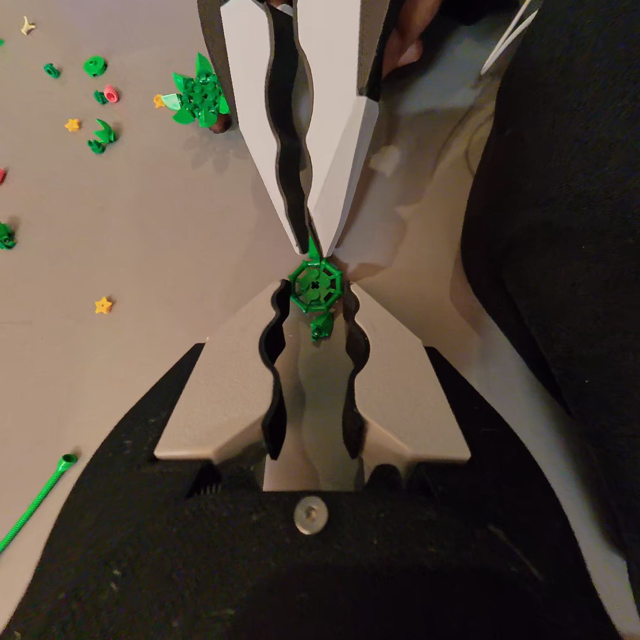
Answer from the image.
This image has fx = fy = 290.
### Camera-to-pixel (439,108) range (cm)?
17.3 centimetres.

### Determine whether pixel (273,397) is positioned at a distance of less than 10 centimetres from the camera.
Yep.

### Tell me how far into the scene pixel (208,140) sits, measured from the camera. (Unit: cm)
18.7 centimetres.

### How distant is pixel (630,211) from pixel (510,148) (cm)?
4.8 centimetres.

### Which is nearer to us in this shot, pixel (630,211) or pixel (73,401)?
Pixel (630,211).

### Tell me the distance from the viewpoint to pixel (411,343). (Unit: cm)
9.7 centimetres.

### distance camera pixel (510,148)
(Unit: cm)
10.8 centimetres.

